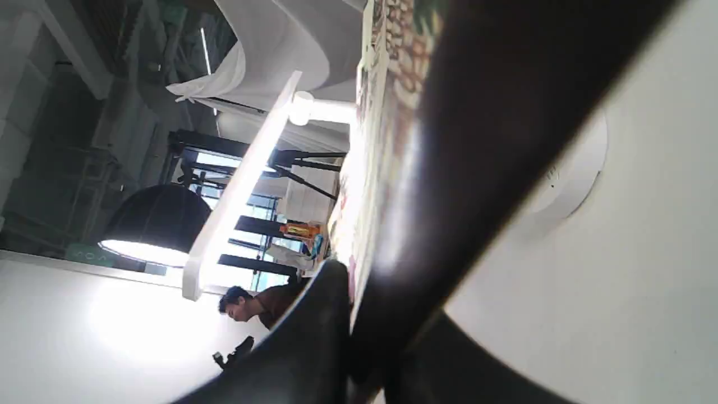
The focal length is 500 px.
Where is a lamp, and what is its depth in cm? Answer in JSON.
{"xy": [158, 220], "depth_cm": 336.1}
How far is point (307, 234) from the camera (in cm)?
275.4
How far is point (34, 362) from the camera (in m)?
3.25
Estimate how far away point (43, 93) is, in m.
3.62
